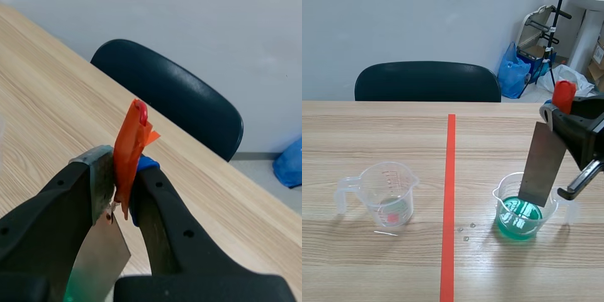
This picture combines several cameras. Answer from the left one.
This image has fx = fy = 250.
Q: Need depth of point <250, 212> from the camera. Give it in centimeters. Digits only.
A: 45.2
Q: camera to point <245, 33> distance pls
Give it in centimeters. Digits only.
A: 104.2
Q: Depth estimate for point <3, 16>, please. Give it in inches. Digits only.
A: 26.1
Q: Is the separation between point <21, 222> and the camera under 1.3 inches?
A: no
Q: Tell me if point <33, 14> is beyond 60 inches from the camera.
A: no
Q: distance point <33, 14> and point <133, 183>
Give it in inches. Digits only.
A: 34.2
